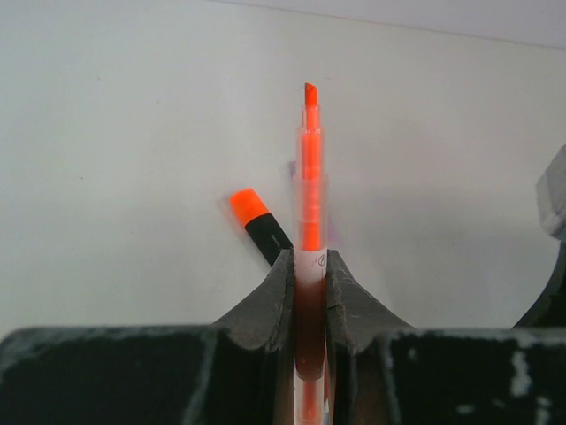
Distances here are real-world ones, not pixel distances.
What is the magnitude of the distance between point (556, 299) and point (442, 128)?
334mm

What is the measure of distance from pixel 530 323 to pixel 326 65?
16.57 inches

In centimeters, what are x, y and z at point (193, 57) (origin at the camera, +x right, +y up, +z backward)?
(-11.1, 19.4, -48.4)

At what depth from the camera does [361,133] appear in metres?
0.44

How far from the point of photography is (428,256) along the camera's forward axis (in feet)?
1.15

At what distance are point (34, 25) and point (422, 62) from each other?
0.52 meters

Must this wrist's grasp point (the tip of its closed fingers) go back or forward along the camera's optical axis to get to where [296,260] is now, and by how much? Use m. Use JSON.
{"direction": "back", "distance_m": 0.032}

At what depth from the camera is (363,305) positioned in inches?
3.52

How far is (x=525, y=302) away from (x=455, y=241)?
0.275 ft

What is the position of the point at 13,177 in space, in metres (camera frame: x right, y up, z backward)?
(-0.226, 0.029, -0.338)

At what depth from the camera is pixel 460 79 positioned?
56.0cm

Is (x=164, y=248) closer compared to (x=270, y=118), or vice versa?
(x=164, y=248)

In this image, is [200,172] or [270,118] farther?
[270,118]

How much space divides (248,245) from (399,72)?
1.222 feet

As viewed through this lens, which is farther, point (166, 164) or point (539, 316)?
point (166, 164)

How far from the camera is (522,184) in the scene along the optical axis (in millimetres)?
433

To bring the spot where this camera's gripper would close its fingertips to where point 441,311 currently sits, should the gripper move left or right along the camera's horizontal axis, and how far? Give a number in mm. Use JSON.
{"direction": "right", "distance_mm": 126}

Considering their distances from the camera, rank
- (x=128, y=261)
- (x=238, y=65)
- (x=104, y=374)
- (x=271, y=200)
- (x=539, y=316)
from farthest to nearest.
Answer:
(x=238, y=65)
(x=271, y=200)
(x=128, y=261)
(x=539, y=316)
(x=104, y=374)

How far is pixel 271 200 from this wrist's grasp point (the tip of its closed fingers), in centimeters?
21.7

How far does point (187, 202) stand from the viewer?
1.142 ft

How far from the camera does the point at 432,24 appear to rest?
64.0 cm

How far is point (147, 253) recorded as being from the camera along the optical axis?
0.31 metres

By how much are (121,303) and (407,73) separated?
478mm

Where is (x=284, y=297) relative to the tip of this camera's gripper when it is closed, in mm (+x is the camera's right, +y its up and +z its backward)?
(-11, -3, 52)

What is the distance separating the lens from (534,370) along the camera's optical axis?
3.1 cm

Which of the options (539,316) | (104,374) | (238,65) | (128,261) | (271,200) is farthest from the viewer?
(238,65)

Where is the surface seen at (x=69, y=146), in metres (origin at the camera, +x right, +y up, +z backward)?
(-0.196, 0.061, -0.368)
